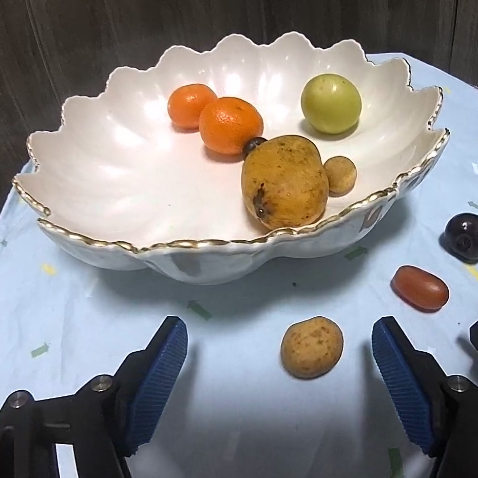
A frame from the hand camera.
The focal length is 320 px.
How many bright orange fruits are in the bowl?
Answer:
There are two bright orange fruits in the bowl.
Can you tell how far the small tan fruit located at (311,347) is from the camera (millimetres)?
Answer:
roughly 117 millimetres
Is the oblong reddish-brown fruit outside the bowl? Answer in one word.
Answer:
Yes
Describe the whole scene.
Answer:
A white bowl with a wavy, gold-trimmed rim sits on a light blue cloth and holds several fruits of different colours. More small fruits lie on the cloth, including a round brown one between the two gripper fingers. Behind the table is a dark, wood-like surface.
